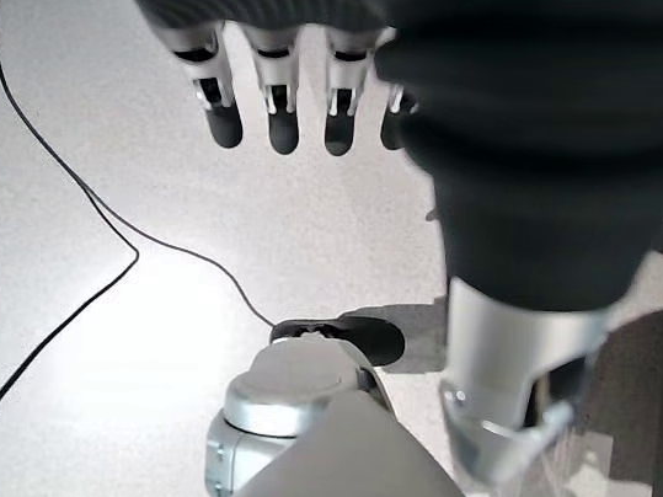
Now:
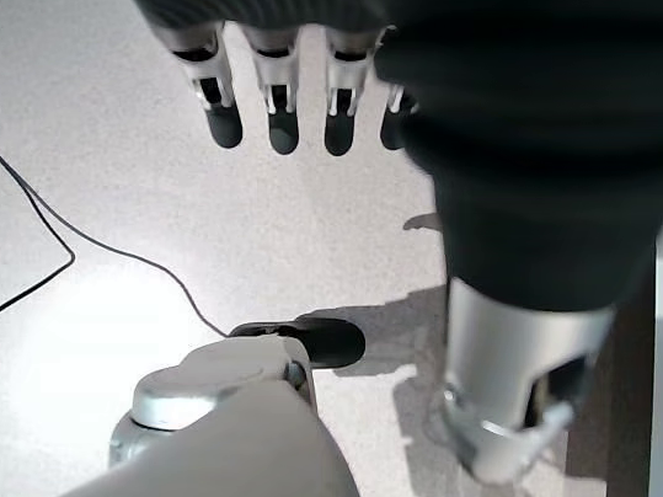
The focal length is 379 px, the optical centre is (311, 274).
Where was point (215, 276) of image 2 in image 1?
[257, 273]
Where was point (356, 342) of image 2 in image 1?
[395, 342]
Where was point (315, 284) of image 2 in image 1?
[354, 283]
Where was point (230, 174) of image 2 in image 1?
[271, 173]
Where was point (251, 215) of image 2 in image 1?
[292, 214]
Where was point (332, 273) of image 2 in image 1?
[371, 272]
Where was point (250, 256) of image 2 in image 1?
[290, 254]
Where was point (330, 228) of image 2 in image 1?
[369, 227]
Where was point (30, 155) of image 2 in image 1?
[84, 156]
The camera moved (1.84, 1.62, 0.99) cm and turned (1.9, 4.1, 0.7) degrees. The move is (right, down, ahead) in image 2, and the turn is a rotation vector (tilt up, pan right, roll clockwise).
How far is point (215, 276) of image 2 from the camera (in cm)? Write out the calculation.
Match in image 1: (257, 273)
Lens distortion: small
With the camera's turn undone = (257, 273) rotated by (-1.9, -4.1, -0.7) degrees = (229, 286)
Disparity in x = 229 − 215 = 14 px
Pixels from centre = 229 − 311 = -82 px
Depth = (focal length × move right − pixels from centre × move ahead) / disparity = (379 × 1.84 − (-82) × 0.99) / 14 = (697.36 − (-81.18)) / 14 = 778.54 / 14 = 55.6 cm
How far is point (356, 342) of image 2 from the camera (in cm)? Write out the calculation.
Match in image 1: (395, 342)
Lens distortion: small
With the camera's turn undone = (395, 342) rotated by (-1.9, -4.1, -0.7) degrees = (368, 353)
Disparity in x = 368 − 356 = 12 px
Pixels from centre = 368 − 311 = 57 px
Depth = (focal length × move right − pixels from centre × move ahead) / disparity = (379 × 1.84 − 57 × 0.99) / 12 = (697.36 − 56.43) / 12 = 640.93 / 12 = 53.4 cm
